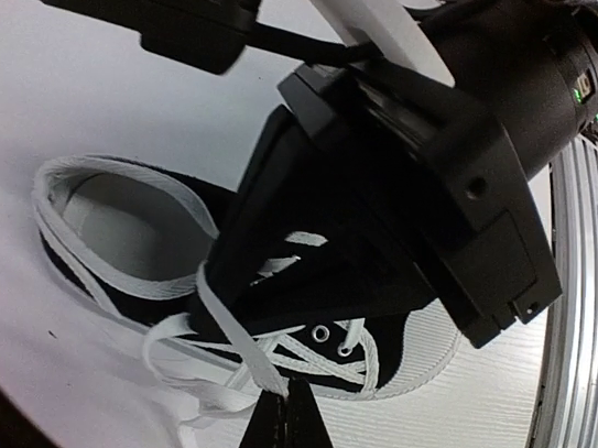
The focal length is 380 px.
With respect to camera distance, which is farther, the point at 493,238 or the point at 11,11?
the point at 11,11

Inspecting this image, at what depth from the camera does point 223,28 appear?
67 millimetres

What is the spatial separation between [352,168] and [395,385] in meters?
0.198

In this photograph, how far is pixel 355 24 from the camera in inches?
3.03

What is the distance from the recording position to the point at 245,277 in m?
0.109

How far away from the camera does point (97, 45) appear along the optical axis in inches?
9.00

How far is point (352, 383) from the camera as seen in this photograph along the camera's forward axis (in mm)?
184

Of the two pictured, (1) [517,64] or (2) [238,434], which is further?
(2) [238,434]

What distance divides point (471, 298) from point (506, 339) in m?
0.242

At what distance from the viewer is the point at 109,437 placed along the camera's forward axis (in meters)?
0.170

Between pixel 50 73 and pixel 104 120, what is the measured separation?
6.3cm

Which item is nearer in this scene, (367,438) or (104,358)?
(104,358)

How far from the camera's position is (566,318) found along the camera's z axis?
291 millimetres

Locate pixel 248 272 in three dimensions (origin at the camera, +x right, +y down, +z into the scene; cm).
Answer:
(-1.5, 1.4, 10.8)

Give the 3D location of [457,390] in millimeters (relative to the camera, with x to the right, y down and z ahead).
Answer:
(117, 124, 243)

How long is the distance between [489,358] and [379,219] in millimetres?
241

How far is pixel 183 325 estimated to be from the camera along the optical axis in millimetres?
130
